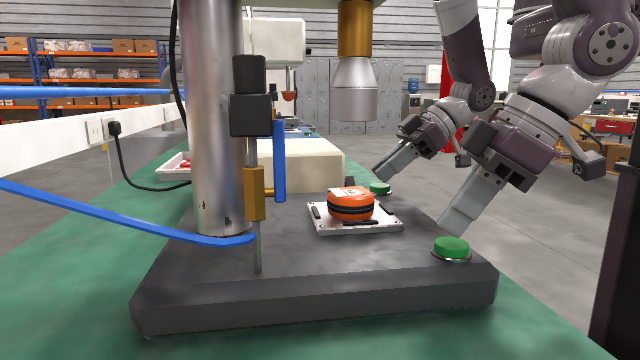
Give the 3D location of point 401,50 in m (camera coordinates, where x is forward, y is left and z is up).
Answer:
(9.400, -2.085, 3.313)

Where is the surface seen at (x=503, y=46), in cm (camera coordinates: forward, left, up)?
(983.7, -491.2, 357.4)

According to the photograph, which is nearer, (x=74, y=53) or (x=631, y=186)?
(x=631, y=186)

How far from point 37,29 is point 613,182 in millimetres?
10877

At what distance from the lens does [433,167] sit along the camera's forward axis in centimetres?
521.2

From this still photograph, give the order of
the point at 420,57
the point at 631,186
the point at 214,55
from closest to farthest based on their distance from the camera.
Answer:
1. the point at 214,55
2. the point at 631,186
3. the point at 420,57

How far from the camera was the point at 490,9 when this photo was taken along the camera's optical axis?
9553mm

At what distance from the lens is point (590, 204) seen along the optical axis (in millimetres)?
3511

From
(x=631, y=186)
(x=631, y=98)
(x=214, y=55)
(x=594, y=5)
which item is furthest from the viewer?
(x=631, y=98)

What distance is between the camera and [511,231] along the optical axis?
9.302 ft

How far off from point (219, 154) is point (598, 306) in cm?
89.1

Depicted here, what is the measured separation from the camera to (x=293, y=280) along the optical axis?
0.390 m

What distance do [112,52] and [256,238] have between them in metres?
8.971

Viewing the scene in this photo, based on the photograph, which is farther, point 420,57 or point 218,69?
point 420,57

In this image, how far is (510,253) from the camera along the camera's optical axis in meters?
2.451

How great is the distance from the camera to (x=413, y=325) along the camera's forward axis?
0.407 m

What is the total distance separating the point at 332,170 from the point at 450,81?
249.54 inches

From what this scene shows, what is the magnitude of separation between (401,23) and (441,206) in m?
7.168

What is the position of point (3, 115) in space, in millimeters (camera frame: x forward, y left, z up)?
(8337, 7181, 1463)

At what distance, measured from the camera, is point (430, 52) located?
31.251ft

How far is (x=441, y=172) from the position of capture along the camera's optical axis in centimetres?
489.2

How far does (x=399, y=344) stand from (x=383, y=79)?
908.4cm

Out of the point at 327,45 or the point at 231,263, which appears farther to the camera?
the point at 327,45
